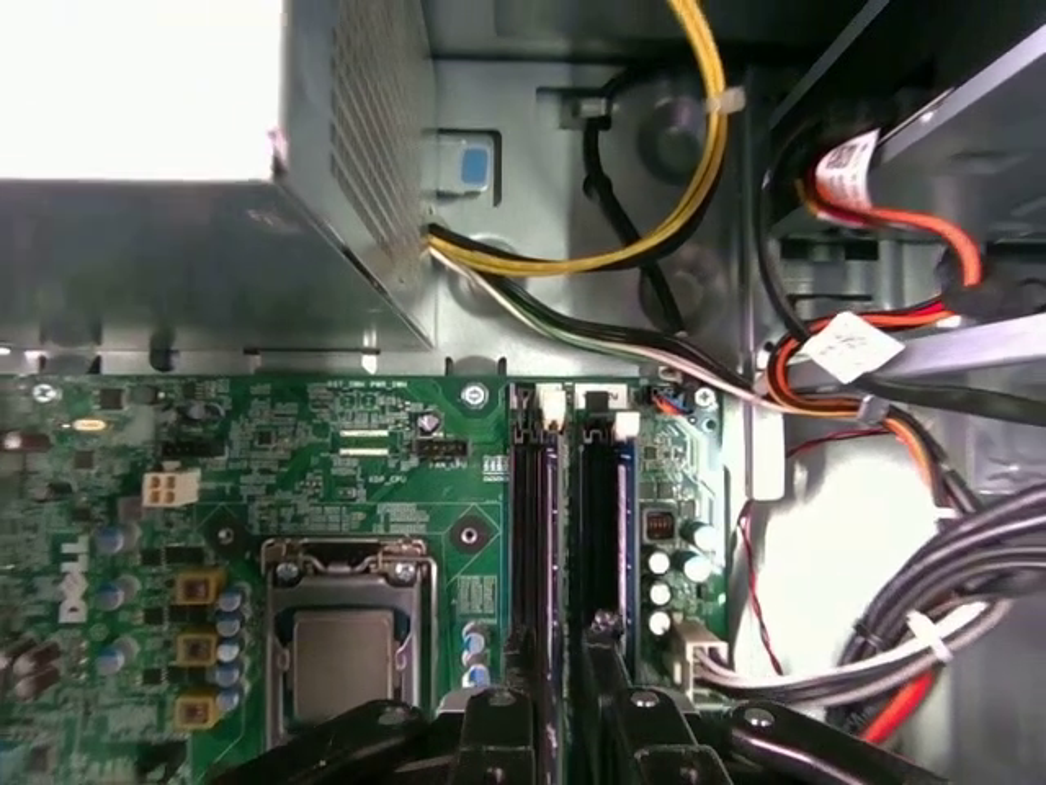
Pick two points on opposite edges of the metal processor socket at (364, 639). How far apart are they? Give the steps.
Physical span ≈ 5.1 cm
Endpoints: (266, 643), (436, 637)
Apparent span = √((436 - 266)² + (643 - 637)²) = 170 px
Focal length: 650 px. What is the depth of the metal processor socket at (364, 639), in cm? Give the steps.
Distance = focal length · physical span / apparent span = 650 · 5.1 / 170 = 19.5 cm
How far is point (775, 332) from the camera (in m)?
0.213
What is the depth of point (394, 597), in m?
0.196
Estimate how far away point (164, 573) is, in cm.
19.8
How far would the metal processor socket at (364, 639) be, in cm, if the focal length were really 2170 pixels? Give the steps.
Distance = focal length · physical span / apparent span = 2170 · 5.1 / 170 = 65.1 cm
